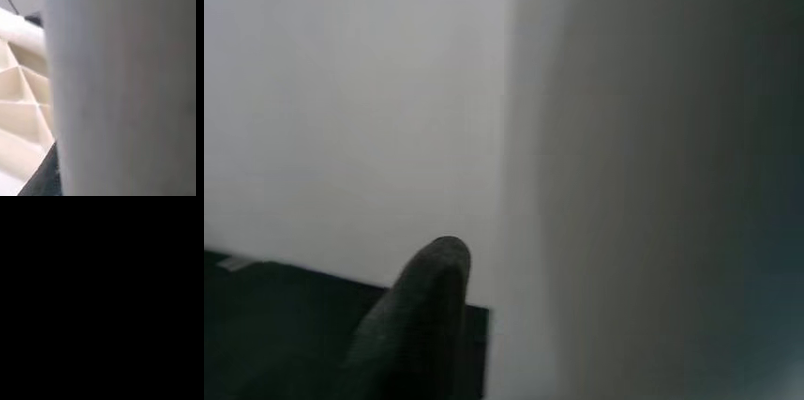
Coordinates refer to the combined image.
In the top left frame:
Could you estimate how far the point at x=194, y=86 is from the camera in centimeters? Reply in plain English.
The photo places the point at x=194, y=86 at a depth of 5 cm.

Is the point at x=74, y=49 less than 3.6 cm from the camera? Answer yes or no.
no

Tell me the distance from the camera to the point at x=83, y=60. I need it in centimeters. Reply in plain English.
The point at x=83, y=60 is at a depth of 5 cm.

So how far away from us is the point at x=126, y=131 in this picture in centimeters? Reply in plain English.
The distance between the lens and the point at x=126, y=131 is 5 cm.

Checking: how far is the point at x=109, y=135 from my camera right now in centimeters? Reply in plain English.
Along the camera's viewing axis, the point at x=109, y=135 is 5 cm out.

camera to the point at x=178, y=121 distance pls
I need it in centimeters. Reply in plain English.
The distance from the camera to the point at x=178, y=121 comes out to 5 cm.

